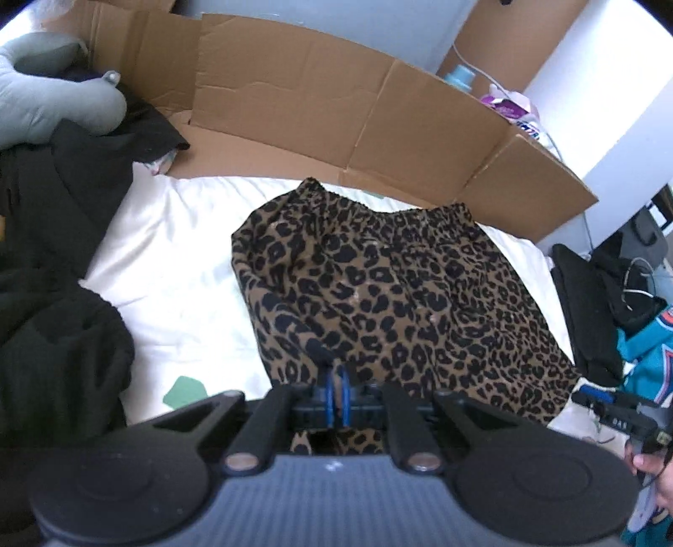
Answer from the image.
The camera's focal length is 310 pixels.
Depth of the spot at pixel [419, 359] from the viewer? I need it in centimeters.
The camera is 30.2 centimeters from the spot at pixel [419, 359].

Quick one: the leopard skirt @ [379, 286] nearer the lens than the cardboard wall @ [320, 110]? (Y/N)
Y

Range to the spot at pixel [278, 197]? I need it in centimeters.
The depth is 33.2 centimeters.

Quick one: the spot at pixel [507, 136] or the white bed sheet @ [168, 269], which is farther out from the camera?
The spot at pixel [507, 136] sits farther back.

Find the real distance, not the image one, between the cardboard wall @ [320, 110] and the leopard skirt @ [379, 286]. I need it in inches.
11.4 inches or so.

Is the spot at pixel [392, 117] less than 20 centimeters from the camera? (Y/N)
N

